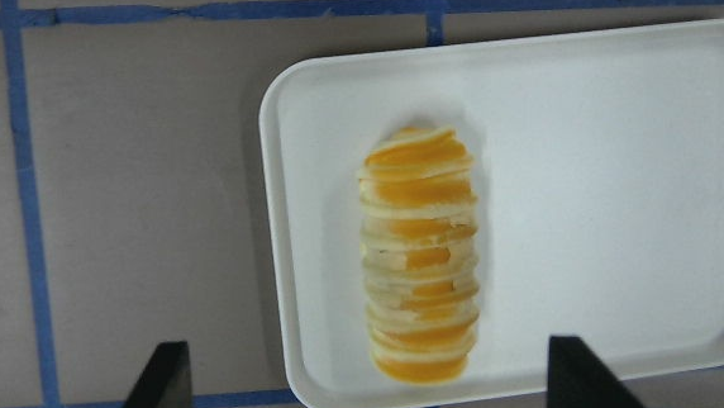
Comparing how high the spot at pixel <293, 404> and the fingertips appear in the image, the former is lower.
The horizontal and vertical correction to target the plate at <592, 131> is 15.0cm right and 4.0cm up.
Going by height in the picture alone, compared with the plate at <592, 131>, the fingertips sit lower.
